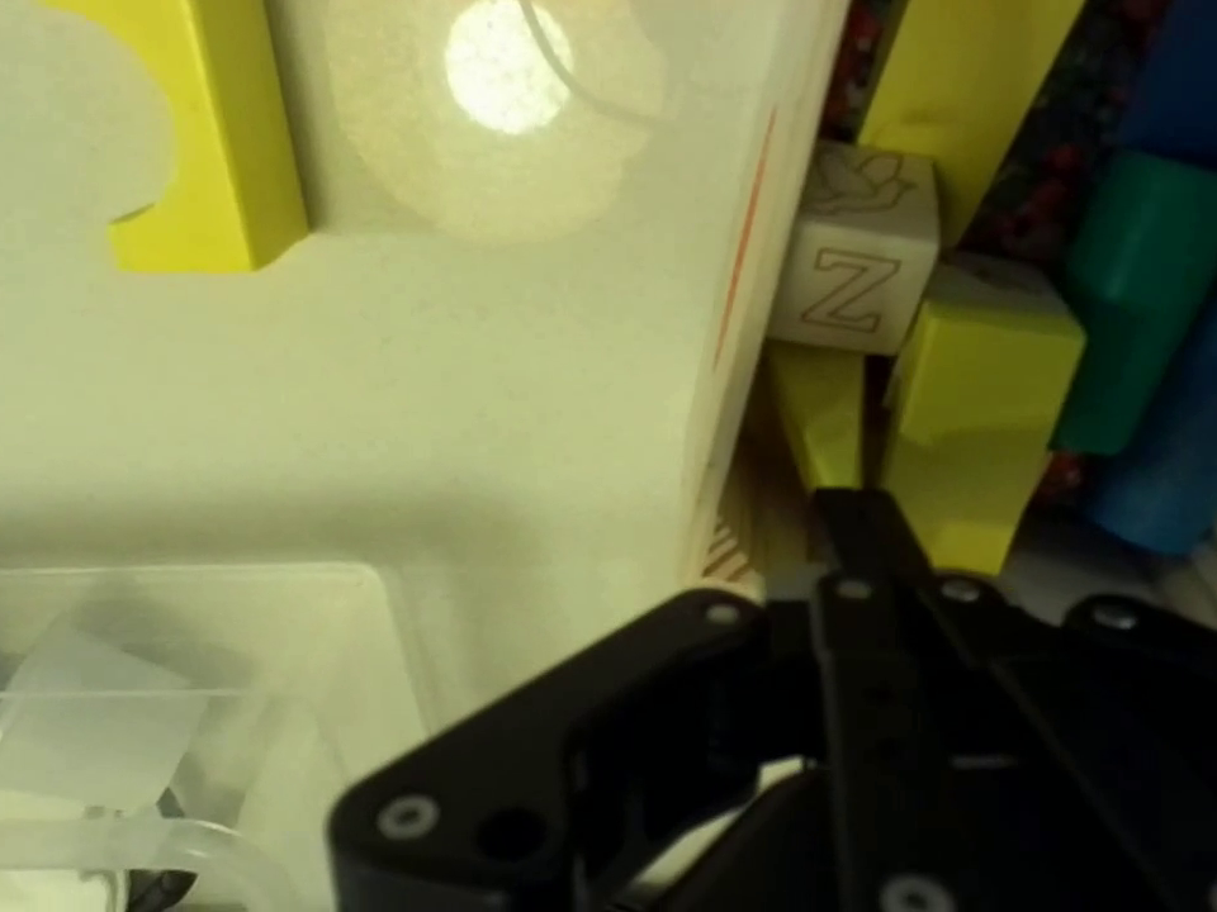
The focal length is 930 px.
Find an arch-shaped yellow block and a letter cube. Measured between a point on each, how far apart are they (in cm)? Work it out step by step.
Arch-shaped yellow block: at (226, 141), depth ≈ 18.1 cm
Letter cube: at (855, 271), depth ≈ 16.7 cm
Gap in the image plane ≈ 12.3 cm
Depth gap = 18.1 − 16.7 = 1.4 cm
Distance = √(gap in the image plane² + depth gap²) = √(12.3² + 1.4²) = 12.4 cm
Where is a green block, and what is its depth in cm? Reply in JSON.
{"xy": [1149, 298], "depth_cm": 18.3}
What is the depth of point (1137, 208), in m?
0.179
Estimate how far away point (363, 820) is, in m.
0.085
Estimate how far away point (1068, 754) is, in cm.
8.8
